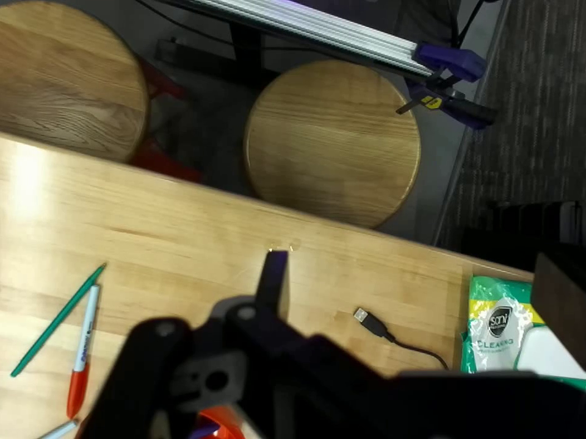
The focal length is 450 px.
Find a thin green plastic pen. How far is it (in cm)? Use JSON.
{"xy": [70, 305], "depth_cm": 47.0}
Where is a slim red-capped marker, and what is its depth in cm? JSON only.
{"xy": [78, 383], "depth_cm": 47.1}
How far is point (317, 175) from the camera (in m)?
0.799
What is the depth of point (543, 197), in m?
1.464
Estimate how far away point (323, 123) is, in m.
0.796
